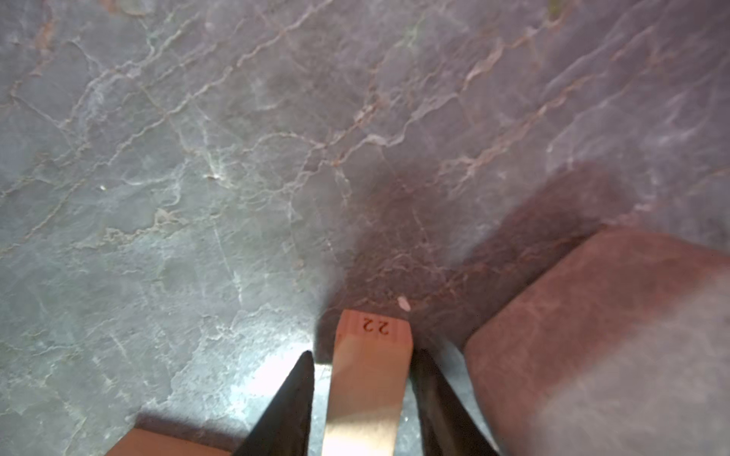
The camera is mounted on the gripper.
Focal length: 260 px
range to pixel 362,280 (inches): 3.7
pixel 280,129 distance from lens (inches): 3.5
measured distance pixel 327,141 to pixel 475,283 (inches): 2.7
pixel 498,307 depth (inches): 3.5
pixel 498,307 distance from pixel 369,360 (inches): 1.9
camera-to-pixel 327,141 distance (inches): 3.4
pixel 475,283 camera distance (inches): 3.5
